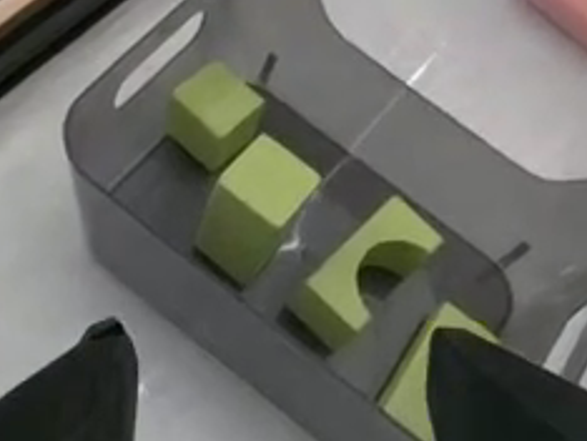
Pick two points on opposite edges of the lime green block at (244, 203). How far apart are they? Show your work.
True size: about 3.0 cm
Endpoints: (216, 185), (283, 230)
Apparent size = sqrt((283 - 216)^2 + (230 - 185)^2) = 81 px
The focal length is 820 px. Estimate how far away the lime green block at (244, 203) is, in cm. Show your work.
Distance from the camera = focal length * true size / apparent size = 820 * 3.0 / 81 = 30.4 cm
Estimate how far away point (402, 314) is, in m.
0.363
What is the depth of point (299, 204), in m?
0.303
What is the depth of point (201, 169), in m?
0.377
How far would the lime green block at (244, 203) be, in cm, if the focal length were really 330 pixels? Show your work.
Distance from the camera = focal length * true size / apparent size = 330 * 3.0 / 81 = 12.2 cm
